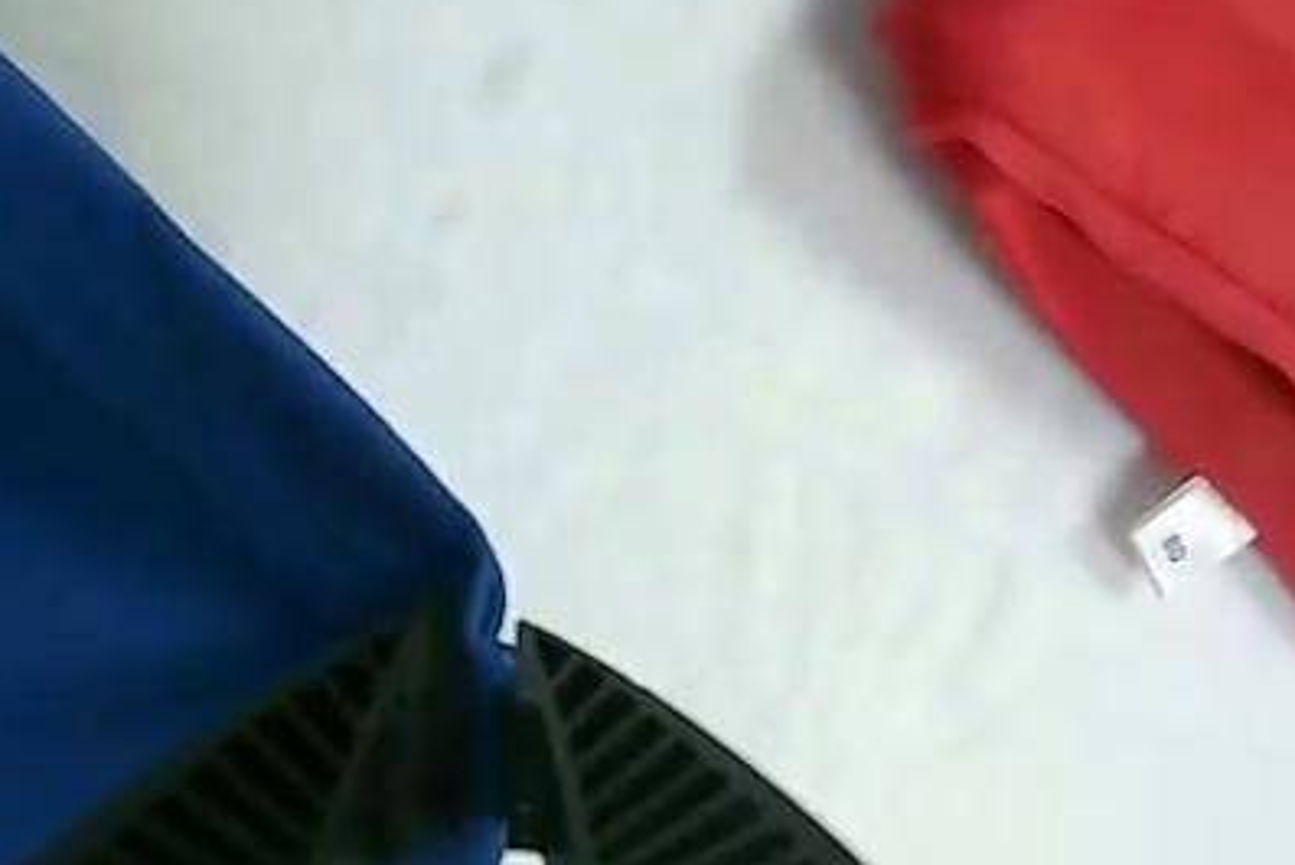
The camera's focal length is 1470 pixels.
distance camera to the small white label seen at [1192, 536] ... 8.8 in
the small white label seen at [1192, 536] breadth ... 0.6 in
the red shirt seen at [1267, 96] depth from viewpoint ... 7.8 in
